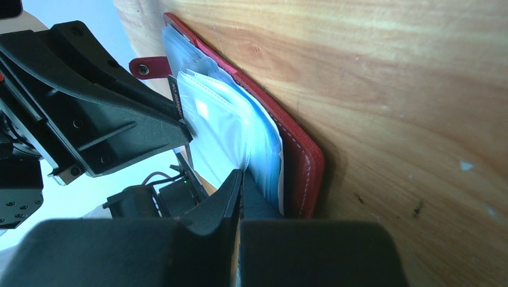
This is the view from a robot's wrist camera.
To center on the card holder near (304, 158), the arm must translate right.
